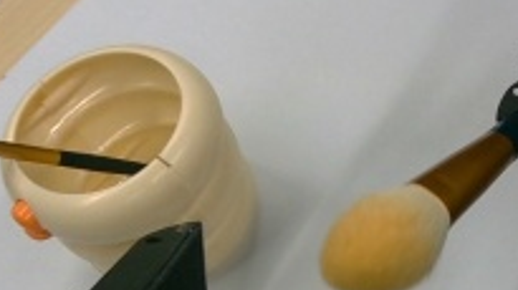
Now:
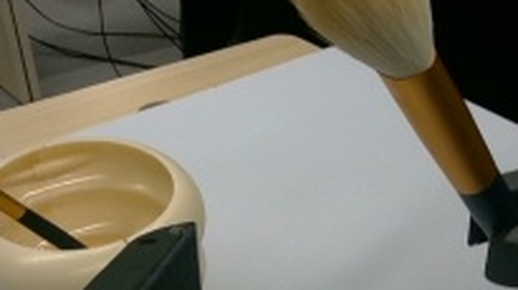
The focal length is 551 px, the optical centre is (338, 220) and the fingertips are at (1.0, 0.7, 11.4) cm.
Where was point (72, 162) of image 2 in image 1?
[73, 84]
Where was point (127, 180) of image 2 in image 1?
[131, 81]
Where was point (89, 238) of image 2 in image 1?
[123, 142]
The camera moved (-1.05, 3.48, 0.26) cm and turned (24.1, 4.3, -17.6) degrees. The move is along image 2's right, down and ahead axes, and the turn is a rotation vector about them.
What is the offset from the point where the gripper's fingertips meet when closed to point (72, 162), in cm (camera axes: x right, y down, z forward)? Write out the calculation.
Match in image 1: (73, 84)
Lens distortion: small
With the camera's turn undone = (73, 84) rotated by (-24.1, -4.3, 17.6) degrees = (52, 235)
Disparity in y = 235 − 162 = 73 px
Pixels from centre = 235 − 220 = 15 px
Depth = (focal length × move down − pixels from centre × move ahead) ÷ disparity = (551 × 3.48 − 15 × 0.26) ÷ 73 = (1917.48 − 3.9) ÷ 73 = 1913.58 ÷ 73 = 26.2 cm
Right of the camera = (x − centre x) × depth ÷ focal length = (72 − 338) × 26.2 ÷ 551 = -12.6 cm
Down from the camera = (y − centre y) × depth ÷ focal length = (162 − 220) × 26.2 ÷ 551 = -2.8 cm
From the fingertips = (right, down, depth) − fingertips = (-12.6, -2.8, 26.2) − (1.0, 0.7, 11.4) = (-13.6, -3.5, 14.8) cm
If I closed now, would that point be between the fingertips? no
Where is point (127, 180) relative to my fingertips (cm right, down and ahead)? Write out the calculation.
Match in image 1: (131, 81)
Lens distortion: small
With the camera's turn undone = (131, 81) rotated by (-24.1, -4.3, 17.6) degrees = (108, 250)
Disparity in y = 250 − 180 = 70 px
Pixels from centre = 250 − 220 = 30 px
Depth = (focal length × move down − pixels from centre × move ahead) ÷ disparity = (551 × 3.48 − 30 × 0.26) ÷ 70 = (1917.48 − 7.8) ÷ 70 = 1909.68 ÷ 70 = 27.3 cm
Right of the camera = (x − centre x) × depth ÷ focal length = (127 − 338) × 27.3 ÷ 551 = -10.5 cm
Down from the camera = (y − centre y) × depth ÷ focal length = (180 − 220) × 27.3 ÷ 551 = -2.0 cm
From the fingertips = (right, down, depth) − fingertips = (-10.5, -2.0, 27.3) − (1.0, 0.7, 11.4) = (-11.5, -2.7, 15.9) cm
If I closed now, would that point be between the fingertips? no
